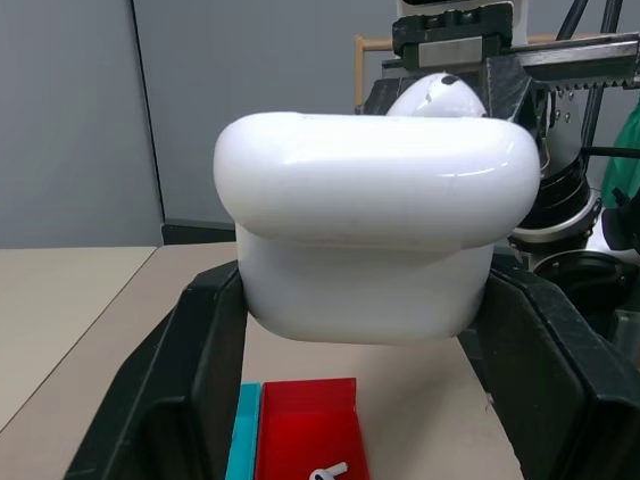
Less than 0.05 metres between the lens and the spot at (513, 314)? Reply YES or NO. NO
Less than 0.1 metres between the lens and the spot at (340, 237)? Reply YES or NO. YES
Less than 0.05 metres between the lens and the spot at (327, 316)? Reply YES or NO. NO
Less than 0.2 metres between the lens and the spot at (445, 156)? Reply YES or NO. YES
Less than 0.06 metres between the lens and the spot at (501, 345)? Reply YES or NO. NO
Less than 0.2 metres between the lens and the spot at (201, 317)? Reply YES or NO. YES
